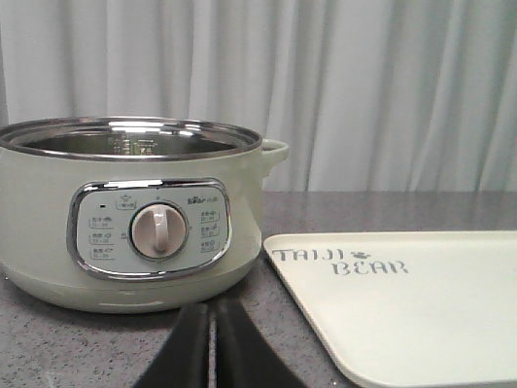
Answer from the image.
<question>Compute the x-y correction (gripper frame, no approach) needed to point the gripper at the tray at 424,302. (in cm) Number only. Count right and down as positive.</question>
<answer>[+19.3, +16.0]</answer>
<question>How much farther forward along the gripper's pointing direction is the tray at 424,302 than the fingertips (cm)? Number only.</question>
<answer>26.2</answer>
